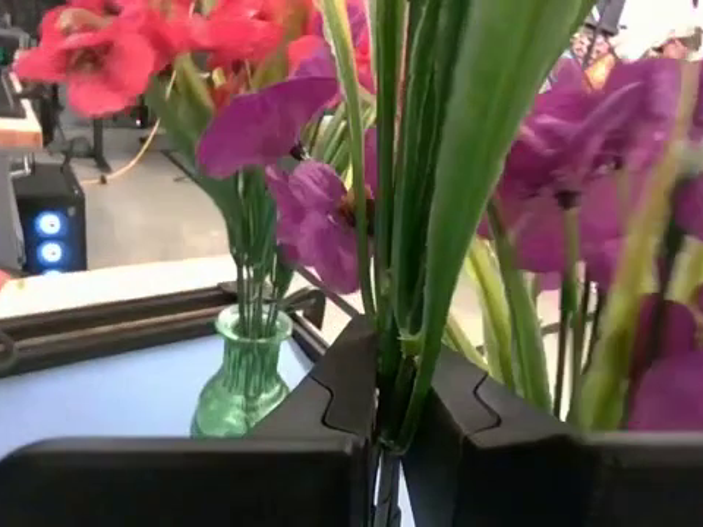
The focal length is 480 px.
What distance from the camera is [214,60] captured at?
0.163m

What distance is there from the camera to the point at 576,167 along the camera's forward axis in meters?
0.128

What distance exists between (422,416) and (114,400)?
401mm

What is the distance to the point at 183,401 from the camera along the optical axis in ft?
1.367

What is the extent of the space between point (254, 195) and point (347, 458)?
0.201 metres

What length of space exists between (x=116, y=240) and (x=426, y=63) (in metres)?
2.704

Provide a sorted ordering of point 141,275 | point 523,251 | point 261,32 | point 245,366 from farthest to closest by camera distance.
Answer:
point 141,275, point 245,366, point 261,32, point 523,251

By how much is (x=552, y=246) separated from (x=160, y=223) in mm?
2895

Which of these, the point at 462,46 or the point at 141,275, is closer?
the point at 462,46

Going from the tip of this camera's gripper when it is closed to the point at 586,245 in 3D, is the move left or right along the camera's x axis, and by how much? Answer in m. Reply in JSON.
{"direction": "right", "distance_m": 0.058}

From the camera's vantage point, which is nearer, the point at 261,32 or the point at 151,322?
the point at 261,32

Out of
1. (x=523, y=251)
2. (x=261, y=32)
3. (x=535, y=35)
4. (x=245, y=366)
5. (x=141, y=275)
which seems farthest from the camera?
(x=141, y=275)

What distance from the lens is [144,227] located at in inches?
105.77

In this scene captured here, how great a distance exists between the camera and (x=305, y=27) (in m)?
0.166

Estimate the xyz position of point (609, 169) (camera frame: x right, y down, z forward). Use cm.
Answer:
(7.0, -2.6, 12.9)

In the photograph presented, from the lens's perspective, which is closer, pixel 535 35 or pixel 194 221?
pixel 535 35

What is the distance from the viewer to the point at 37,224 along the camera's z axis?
1683mm

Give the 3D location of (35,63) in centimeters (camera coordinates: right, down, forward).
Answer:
(-8.3, -5.3, 12.2)

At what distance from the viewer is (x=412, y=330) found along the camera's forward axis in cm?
8.7

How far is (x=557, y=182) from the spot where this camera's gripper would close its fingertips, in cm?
6.5

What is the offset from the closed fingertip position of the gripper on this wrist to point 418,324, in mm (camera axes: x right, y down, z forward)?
(3, -6, -23)

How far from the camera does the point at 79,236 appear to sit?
5.870ft

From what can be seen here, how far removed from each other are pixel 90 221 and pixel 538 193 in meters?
2.922

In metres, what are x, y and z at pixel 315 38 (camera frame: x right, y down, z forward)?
(-0.012, -0.077, 0.161)

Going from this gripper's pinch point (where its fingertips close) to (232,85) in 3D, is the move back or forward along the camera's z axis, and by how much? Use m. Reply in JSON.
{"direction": "forward", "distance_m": 0.063}

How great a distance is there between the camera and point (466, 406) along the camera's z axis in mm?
66

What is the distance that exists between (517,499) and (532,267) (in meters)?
0.097
